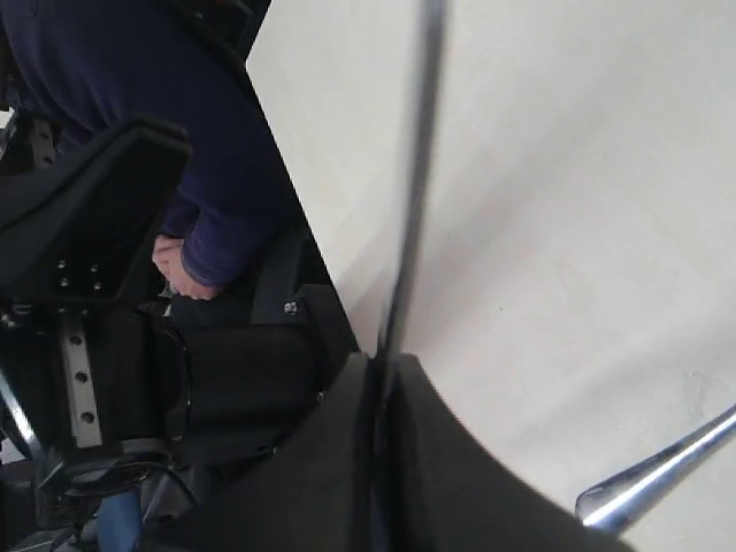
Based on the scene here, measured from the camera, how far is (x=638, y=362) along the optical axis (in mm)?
231

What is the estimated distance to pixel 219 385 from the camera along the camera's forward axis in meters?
0.335

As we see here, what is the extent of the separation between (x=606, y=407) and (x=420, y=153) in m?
0.184

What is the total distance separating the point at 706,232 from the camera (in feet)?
0.704

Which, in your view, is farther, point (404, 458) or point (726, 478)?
point (726, 478)

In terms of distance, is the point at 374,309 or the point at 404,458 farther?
the point at 374,309

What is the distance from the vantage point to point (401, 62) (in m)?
0.376

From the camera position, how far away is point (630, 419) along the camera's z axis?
0.231 metres

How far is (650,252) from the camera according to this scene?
0.759ft

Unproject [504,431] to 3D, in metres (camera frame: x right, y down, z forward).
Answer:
(0.068, 0.089, 0.282)

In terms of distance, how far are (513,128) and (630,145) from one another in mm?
66

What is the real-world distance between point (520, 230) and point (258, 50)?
1.262 ft

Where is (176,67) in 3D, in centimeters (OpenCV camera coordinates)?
(-20.1, -19.6, 60.6)

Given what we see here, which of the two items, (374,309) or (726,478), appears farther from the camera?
(374,309)

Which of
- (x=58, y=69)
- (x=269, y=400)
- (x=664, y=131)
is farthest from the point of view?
(x=58, y=69)

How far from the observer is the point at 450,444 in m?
0.081

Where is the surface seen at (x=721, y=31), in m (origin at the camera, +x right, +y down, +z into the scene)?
(0.135, -0.084, 0.217)

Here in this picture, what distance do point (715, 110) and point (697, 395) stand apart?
0.107 m

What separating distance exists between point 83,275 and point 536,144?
21.0cm

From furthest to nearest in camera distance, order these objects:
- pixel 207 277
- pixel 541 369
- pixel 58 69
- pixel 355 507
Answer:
1. pixel 207 277
2. pixel 58 69
3. pixel 541 369
4. pixel 355 507

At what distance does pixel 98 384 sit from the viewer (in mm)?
202

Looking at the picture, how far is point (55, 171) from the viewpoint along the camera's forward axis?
0.603ft

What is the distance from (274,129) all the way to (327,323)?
21.8cm
